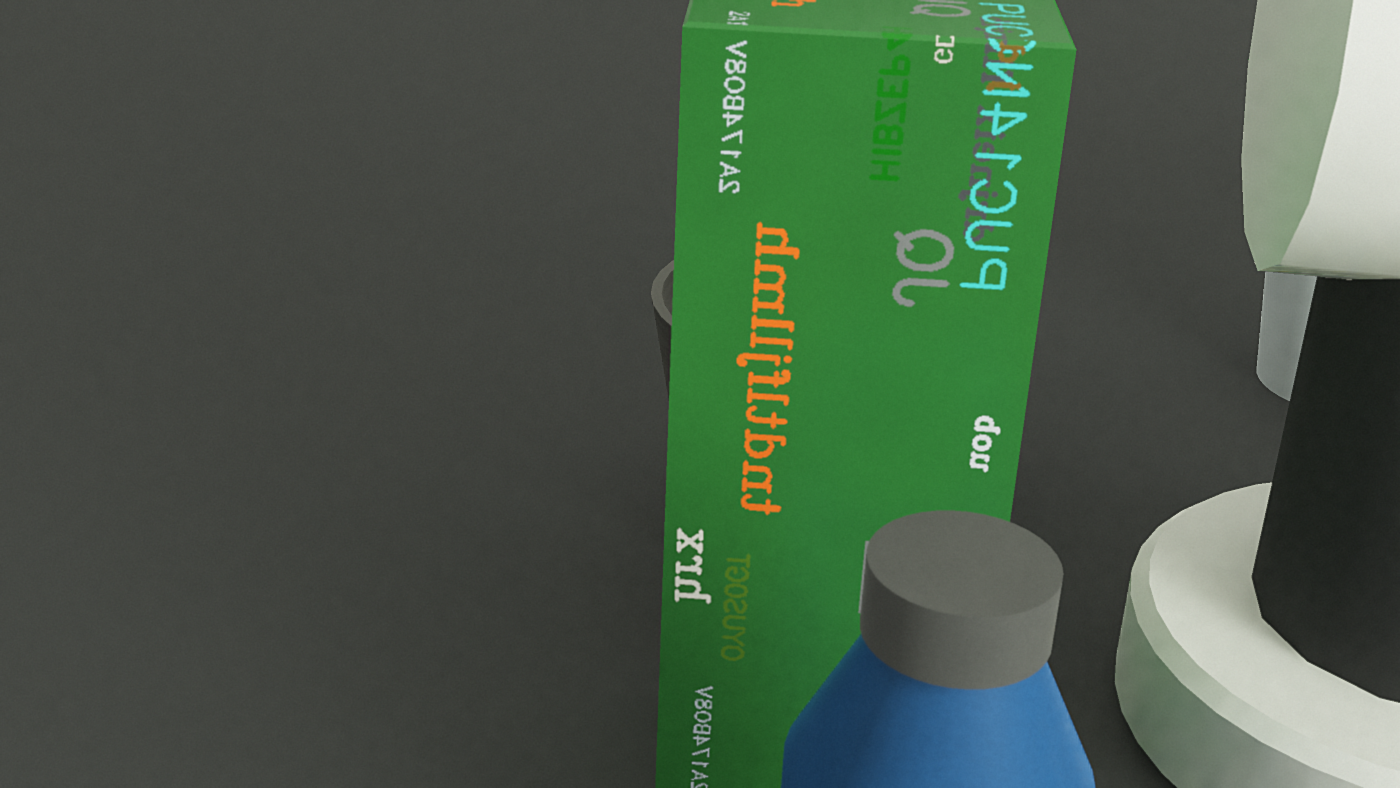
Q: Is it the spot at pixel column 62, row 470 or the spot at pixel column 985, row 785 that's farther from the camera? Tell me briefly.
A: The spot at pixel column 62, row 470.
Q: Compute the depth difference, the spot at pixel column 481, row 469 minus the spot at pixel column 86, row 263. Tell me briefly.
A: That's about -12.8 cm.
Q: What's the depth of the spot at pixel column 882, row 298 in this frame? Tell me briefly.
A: Close to 32.2 cm.
